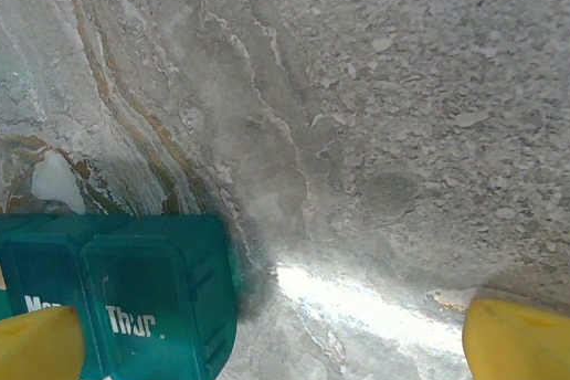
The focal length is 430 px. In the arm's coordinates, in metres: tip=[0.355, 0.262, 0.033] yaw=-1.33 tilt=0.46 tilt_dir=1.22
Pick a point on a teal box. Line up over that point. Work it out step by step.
Teal box: at (135, 309)
Where the gripper would land: (298, 289)
Gap right in the picture ≈ -0.031 m
Gap up in the picture ≈ 0.001 m
Picture right, in the arm's axes = (cos(yaw), sin(yaw)) = (cos(-1.33), sin(-1.33)) = (0.238, -0.971)
Picture up, in the arm's axes = (-sin(yaw), cos(yaw)) = (0.971, 0.238)
Move = gap right × picture right + gap up × picture up = -0.031 × (0.238, -0.971) + 0.001 × (0.971, 0.238) = (-0.006, 0.030) m
New position = tip + move = (0.355, 0.262) + (-0.006, 0.030) = (0.349, 0.292) m
Distance to move = √((-0.006)² + 0.030²) = 0.031 m
Lined up already (within 0.02 m)? 0.031 ≥ 0.02, so no
